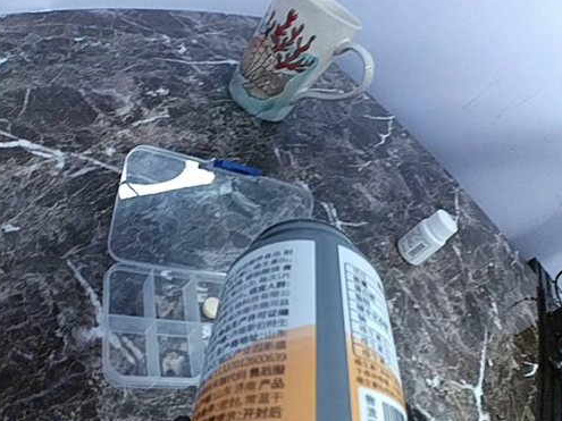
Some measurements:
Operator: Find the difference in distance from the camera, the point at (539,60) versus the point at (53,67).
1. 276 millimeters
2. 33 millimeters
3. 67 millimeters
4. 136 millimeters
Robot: 1
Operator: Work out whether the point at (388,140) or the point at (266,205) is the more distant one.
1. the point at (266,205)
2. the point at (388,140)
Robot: 2
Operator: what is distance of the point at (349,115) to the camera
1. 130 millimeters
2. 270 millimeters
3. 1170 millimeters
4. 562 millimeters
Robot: 4
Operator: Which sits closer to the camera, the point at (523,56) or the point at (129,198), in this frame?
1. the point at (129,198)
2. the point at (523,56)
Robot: 1
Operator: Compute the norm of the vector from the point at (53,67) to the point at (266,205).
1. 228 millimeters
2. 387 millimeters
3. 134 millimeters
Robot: 1
